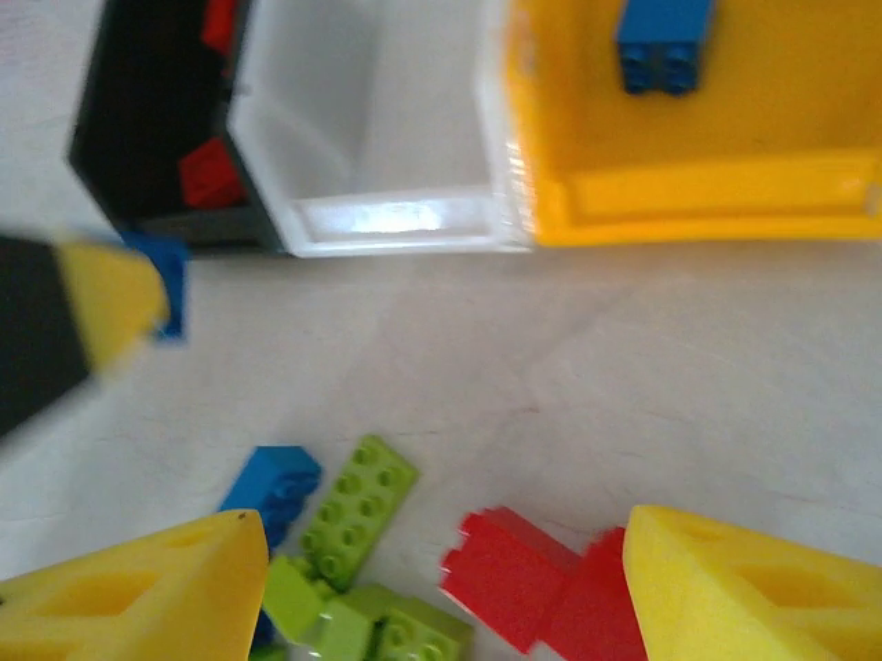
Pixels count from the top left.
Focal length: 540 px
A person facing toward the camera: which side of the blue brick at <663, 33> is the red lego at <506, 574> on for them, left or right? Format: JSON Answer: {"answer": "right"}
Suppose a toss meant for the blue brick at <663, 33> hit the yellow-green lego at <360, 506> instead. Did it go wide to the right or left of the target, as seen by the camera? Format: JSON Answer: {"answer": "left"}
To tow the red lego at <506, 574> over to the yellow-green lego at <360, 506>, which way should the robot drag it, left or right? Format: JSON Answer: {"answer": "left"}
